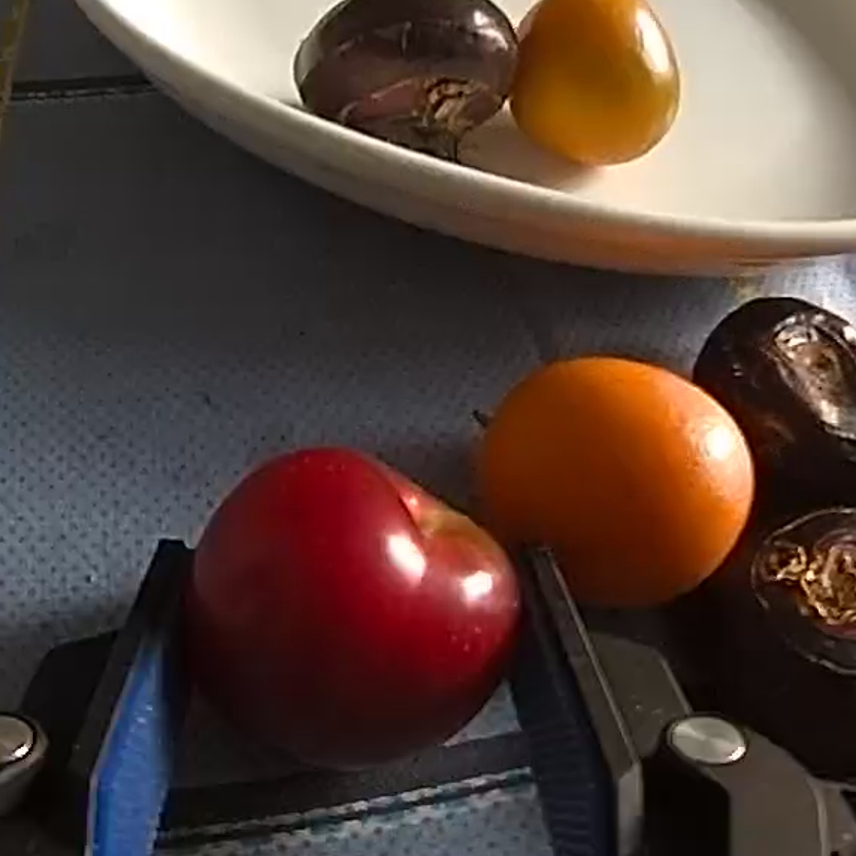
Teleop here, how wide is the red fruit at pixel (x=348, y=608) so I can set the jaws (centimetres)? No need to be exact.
4 cm.
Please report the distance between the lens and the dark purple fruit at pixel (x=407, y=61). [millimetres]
156 mm.
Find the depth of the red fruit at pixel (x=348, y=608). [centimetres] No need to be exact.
9 cm.
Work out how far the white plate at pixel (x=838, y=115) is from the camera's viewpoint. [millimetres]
225 mm.
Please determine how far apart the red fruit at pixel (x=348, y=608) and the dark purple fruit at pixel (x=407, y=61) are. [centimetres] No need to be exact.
10 cm.
